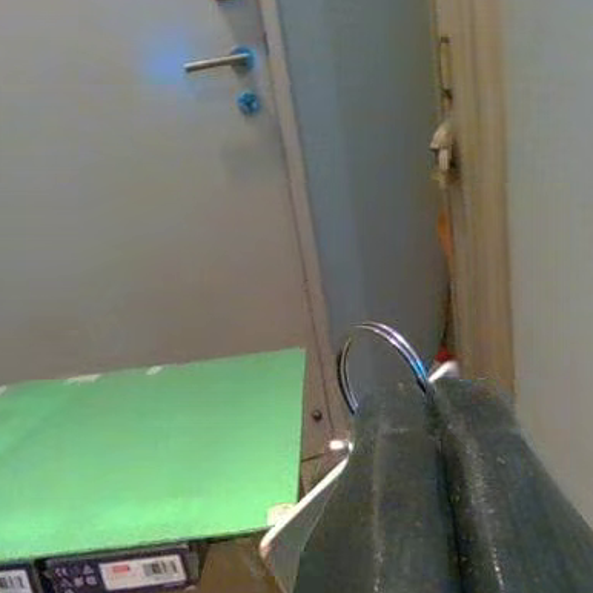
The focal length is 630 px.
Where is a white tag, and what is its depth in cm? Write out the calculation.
Location: (152, 570)
Opposite edges: (102, 577), (183, 567)
Apparent span = √((183 − 102)² + (577 − 567)²) = 82 px
Physical span ≈ 7.5 cm
Distance from the camera = focal length × physical span ÷ apparent span = 630 × 7.5 ÷ 82 = 57.6 cm
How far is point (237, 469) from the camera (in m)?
0.667
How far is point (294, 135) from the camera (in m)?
1.313
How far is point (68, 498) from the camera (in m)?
0.644
